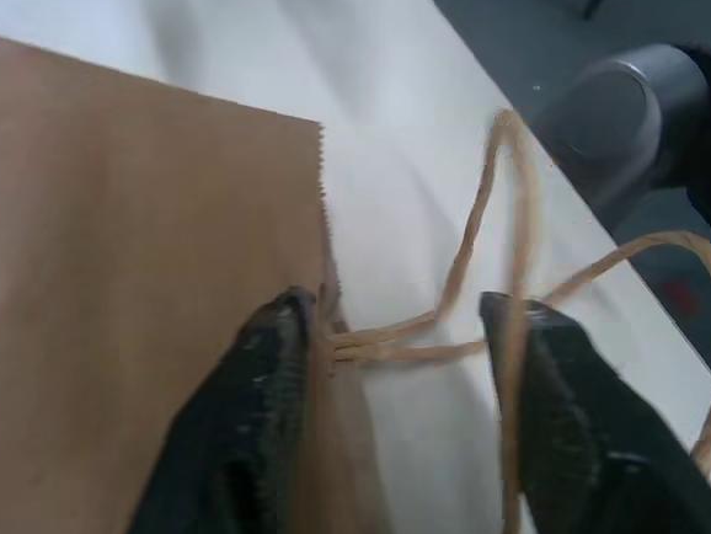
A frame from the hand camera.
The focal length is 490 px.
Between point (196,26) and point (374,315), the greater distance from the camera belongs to point (196,26).
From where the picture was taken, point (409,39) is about 21.8 cm away.
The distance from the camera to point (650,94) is 29.7 cm.
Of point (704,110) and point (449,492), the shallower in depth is point (449,492).
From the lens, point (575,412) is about 6.4 cm away.
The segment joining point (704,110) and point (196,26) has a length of 30.9 cm.
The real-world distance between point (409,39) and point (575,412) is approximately 19.7 cm.
